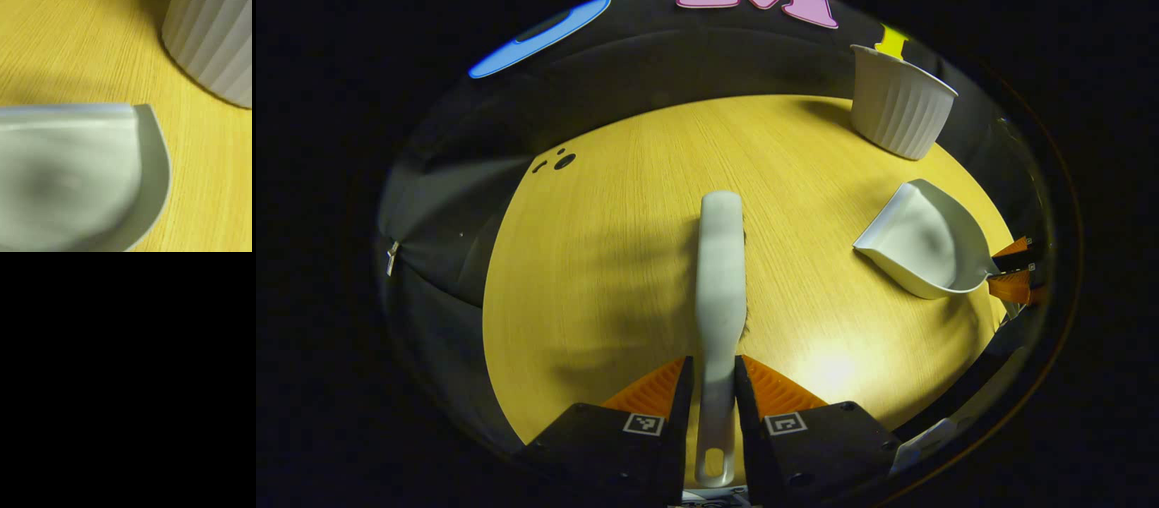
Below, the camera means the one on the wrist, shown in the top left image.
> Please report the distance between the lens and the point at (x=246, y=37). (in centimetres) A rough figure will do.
~24 cm.
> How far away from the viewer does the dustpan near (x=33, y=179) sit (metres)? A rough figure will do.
~0.17 m.
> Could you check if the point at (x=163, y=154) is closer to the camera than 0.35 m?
Yes.
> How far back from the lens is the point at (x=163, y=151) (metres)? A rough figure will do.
~0.18 m.
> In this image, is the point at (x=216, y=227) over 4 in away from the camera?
Yes.
